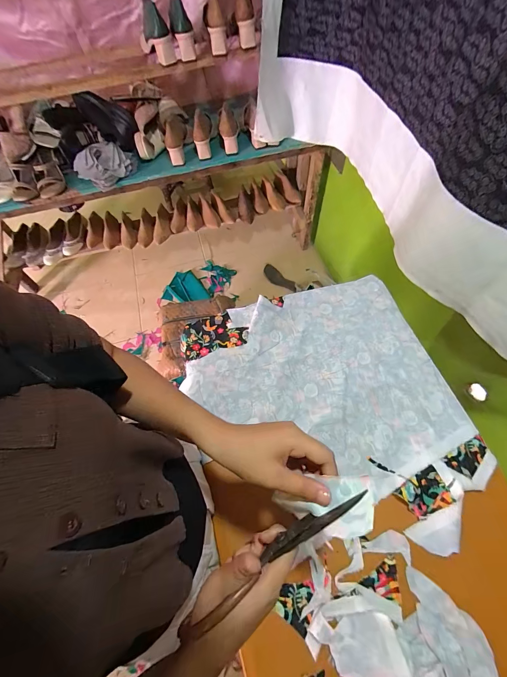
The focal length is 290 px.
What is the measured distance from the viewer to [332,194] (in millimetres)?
1258

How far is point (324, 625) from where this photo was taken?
1.301 feet

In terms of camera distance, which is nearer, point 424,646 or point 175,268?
point 424,646

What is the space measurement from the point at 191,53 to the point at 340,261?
3.101 feet

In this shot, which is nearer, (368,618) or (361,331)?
(368,618)

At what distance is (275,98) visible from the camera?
106.7cm

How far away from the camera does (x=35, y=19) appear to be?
0.904 meters

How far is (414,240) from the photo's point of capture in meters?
0.758

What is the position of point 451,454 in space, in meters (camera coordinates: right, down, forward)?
(0.346, 0.202, 0.506)

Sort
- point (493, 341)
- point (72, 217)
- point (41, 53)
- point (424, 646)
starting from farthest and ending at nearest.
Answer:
point (72, 217) > point (41, 53) > point (493, 341) > point (424, 646)

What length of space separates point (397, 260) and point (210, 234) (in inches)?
44.92

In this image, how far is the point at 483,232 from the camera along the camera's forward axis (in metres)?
0.585

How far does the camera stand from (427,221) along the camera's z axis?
2.296 ft

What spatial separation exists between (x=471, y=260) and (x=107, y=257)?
5.427 ft

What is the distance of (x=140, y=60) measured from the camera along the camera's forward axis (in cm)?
96.8

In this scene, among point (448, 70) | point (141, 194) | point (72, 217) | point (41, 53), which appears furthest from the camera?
point (141, 194)

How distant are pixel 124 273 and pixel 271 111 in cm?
106.5

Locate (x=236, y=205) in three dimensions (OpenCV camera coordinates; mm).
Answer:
(-86, -658, 1436)

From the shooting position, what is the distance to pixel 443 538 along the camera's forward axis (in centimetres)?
44.5

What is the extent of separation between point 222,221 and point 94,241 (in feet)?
1.997

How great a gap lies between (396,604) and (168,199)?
205.7 cm

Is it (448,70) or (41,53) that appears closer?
(448,70)

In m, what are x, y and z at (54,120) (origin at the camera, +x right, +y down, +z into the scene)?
(-0.718, -0.786, 1.045)
